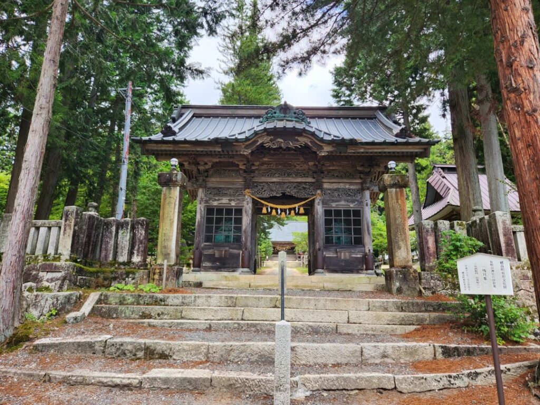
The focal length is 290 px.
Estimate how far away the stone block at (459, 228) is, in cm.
602.3
